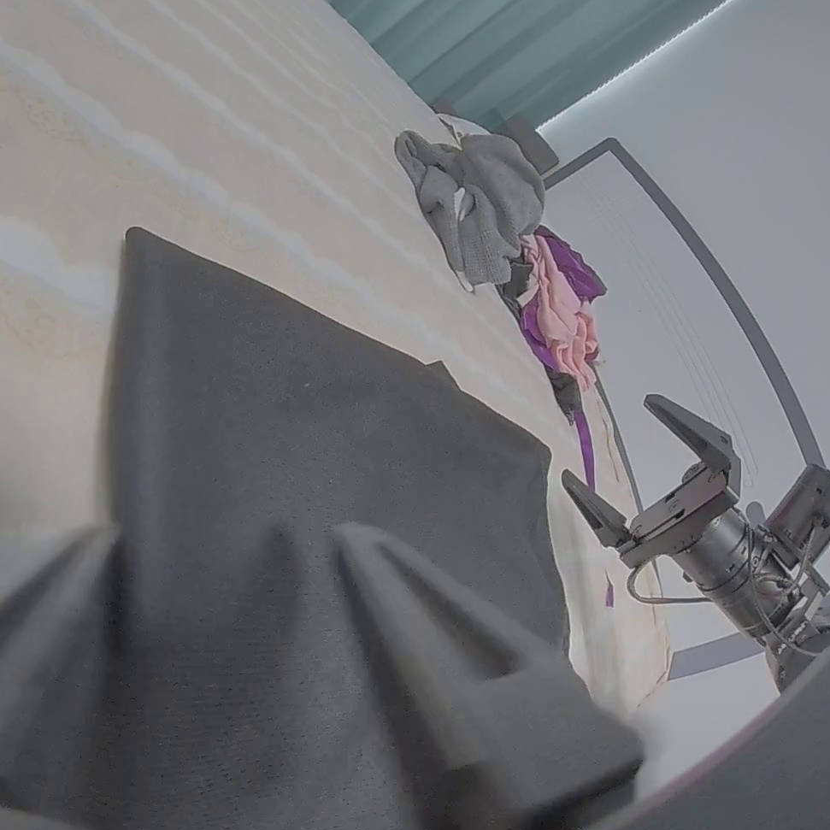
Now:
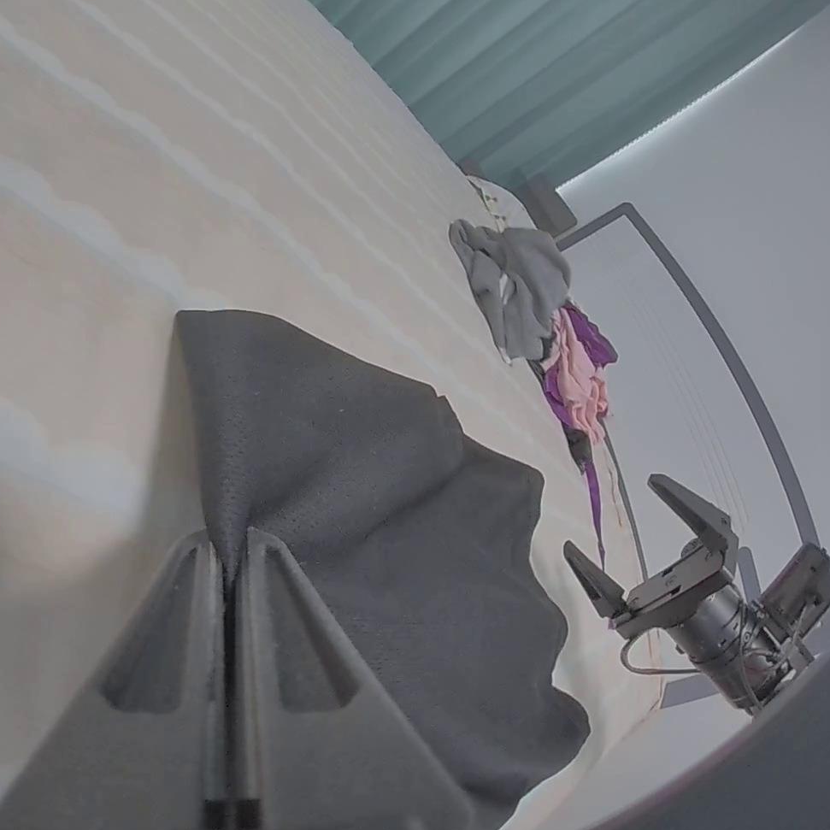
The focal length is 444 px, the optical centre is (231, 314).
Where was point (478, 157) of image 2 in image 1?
[451, 98]
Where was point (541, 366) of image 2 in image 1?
[517, 301]
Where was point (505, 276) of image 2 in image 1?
[462, 190]
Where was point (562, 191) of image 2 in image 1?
[542, 131]
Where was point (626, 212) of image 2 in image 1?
[610, 148]
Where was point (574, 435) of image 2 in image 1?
[560, 380]
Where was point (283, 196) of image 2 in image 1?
[77, 42]
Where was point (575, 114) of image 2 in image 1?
[552, 47]
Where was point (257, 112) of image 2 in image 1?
out of view
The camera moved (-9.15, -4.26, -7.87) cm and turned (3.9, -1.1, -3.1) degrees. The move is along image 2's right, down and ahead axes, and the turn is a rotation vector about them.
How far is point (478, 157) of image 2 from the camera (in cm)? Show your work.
Match in image 1: (451, 98)
Lens distortion: too large to triangulate
Depth by eye: about 160.4 cm
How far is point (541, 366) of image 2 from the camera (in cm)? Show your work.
Match in image 1: (517, 301)
Lens distortion: too large to triangulate
Depth by eye: about 62.8 cm
